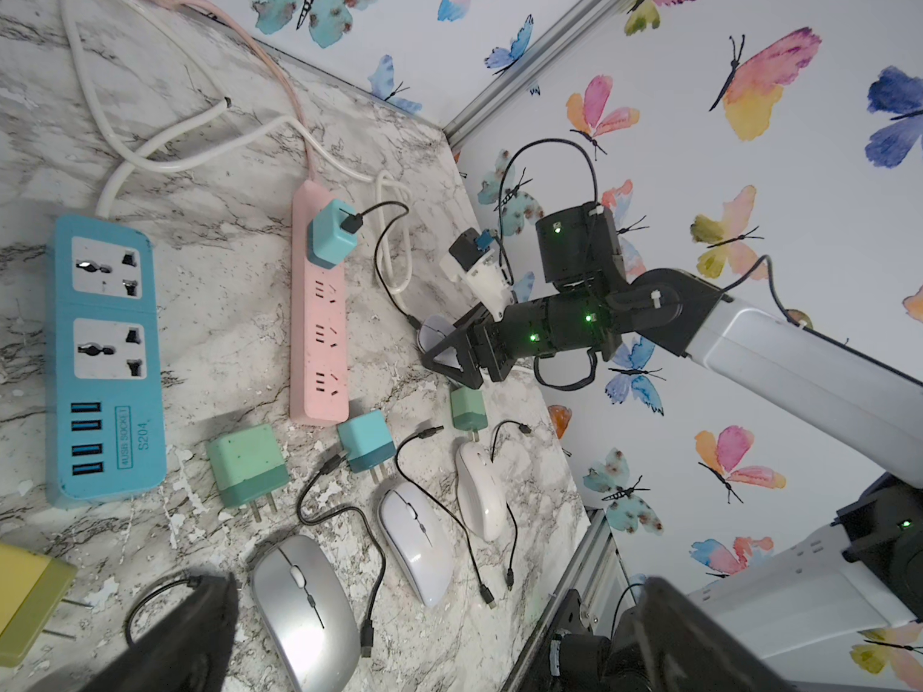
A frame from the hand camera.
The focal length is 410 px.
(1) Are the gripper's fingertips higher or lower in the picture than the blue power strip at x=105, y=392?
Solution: The gripper's fingertips are lower in the picture.
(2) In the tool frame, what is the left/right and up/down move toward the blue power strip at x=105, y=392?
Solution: The in-plane displacement from the gripper axis to the blue power strip at x=105, y=392 amounts to 182 millimeters to the left and 30 millimeters down.
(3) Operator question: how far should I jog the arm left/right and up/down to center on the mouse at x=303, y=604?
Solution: Move 87 millimeters to the left and 180 millimeters down.
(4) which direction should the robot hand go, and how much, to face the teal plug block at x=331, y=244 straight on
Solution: 83 millimeters to the left and 15 millimeters up.
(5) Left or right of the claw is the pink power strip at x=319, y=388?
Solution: left
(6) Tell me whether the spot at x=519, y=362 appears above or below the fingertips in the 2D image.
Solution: The spot at x=519, y=362 appears above the fingertips in the 2D image.
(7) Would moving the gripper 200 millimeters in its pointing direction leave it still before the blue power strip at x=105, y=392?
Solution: No
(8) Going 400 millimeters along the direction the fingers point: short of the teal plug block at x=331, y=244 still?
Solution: No
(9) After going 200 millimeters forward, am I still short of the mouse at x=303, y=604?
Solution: No
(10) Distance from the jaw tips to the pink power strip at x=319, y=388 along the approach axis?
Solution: Still 234 millimeters.
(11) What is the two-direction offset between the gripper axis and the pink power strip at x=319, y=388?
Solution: Aligning the claw with the pink power strip at x=319, y=388 in the end effector's frame takes 91 millimeters to the left and 84 millimeters down.
